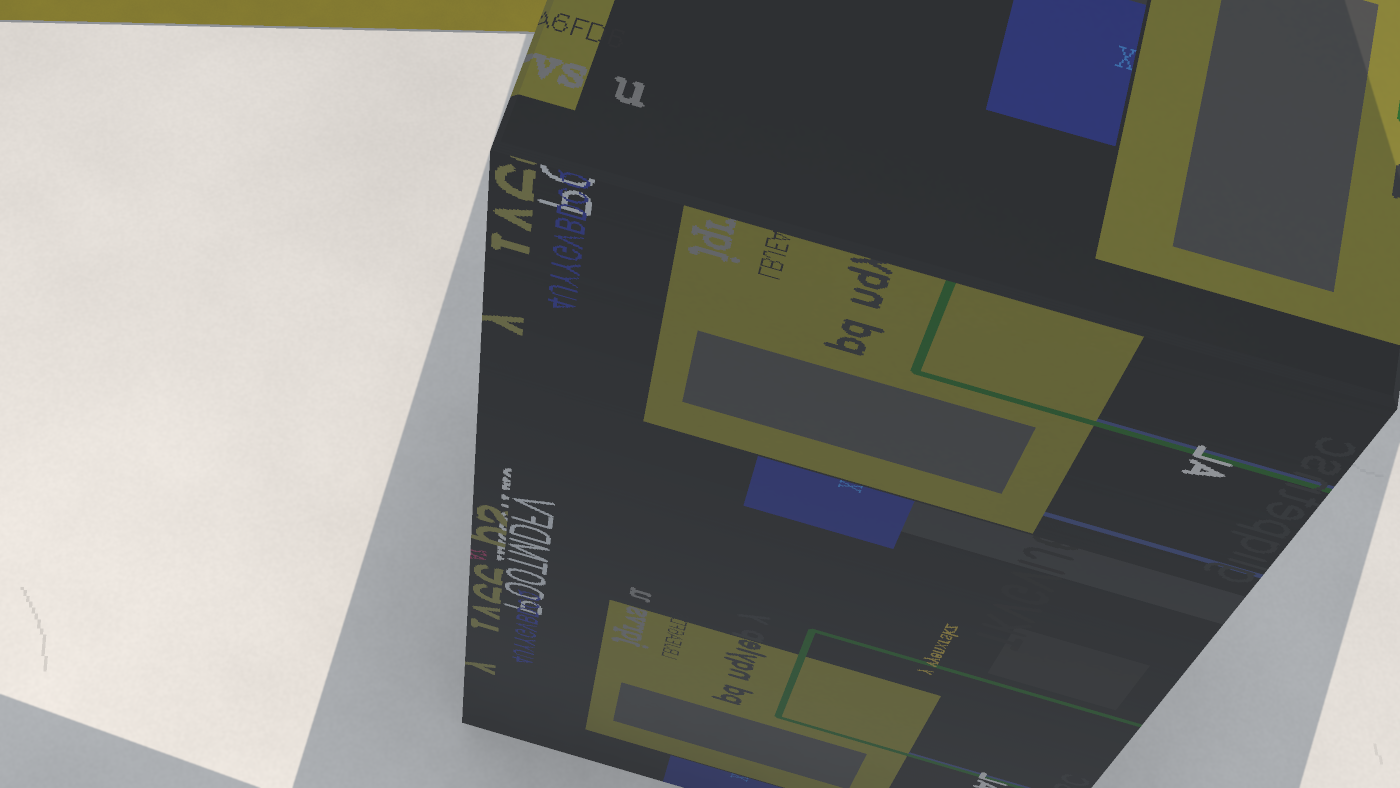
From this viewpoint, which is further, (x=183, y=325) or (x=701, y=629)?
(x=183, y=325)

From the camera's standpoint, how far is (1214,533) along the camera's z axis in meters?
0.26

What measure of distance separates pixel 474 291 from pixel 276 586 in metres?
0.07

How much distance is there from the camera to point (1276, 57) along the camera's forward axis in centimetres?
24.3

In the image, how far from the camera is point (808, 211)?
228 millimetres

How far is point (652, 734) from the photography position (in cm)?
35.5

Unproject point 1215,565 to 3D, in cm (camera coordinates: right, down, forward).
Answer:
(5.8, 1.9, 26.2)

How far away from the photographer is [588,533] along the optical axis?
0.30 m

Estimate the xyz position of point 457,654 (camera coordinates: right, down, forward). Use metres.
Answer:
(-0.039, 0.042, 0.379)

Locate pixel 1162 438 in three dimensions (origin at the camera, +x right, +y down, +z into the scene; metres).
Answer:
(0.048, 0.005, 0.241)

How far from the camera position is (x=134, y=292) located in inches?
15.89

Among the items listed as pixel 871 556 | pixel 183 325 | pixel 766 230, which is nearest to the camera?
pixel 766 230

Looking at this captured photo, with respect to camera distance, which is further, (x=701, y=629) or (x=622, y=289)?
(x=701, y=629)

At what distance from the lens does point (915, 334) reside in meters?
0.24

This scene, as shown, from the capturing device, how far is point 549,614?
325 millimetres

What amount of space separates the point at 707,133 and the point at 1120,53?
4.5 centimetres

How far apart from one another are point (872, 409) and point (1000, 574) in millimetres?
37

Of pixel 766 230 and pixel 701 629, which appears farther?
pixel 701 629

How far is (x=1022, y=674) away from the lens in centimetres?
30.1

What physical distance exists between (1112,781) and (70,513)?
6.95 inches

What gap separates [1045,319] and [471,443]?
18.5cm

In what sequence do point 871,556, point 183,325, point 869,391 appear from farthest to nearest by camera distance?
point 183,325, point 871,556, point 869,391

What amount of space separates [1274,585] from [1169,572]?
0.14 meters
